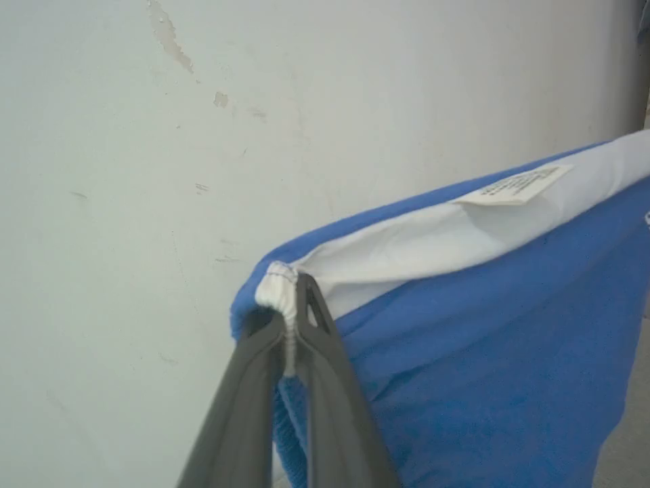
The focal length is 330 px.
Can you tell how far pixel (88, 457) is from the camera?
About 0.392 meters.
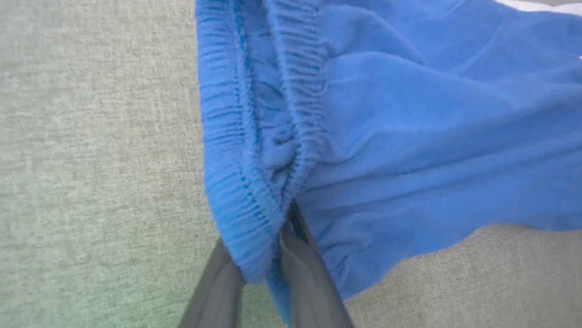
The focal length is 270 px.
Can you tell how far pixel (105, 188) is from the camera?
About 0.093 meters.
